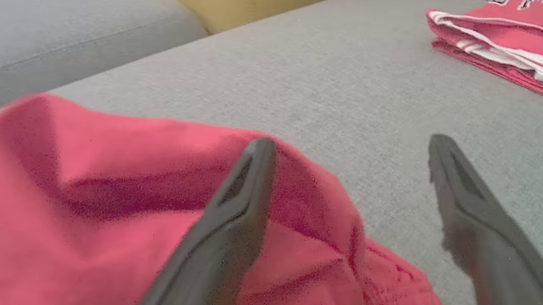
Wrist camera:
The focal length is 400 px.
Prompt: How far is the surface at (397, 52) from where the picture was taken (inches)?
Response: 14.3 inches.

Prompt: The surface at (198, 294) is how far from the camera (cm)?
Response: 7.1 centimetres.

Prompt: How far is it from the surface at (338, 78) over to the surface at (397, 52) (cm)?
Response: 8.2 centimetres.

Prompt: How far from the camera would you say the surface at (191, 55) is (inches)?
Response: 15.2 inches.

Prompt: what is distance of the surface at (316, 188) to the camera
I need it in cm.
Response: 11.3 centimetres.

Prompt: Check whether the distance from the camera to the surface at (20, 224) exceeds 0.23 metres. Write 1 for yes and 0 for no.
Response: 0

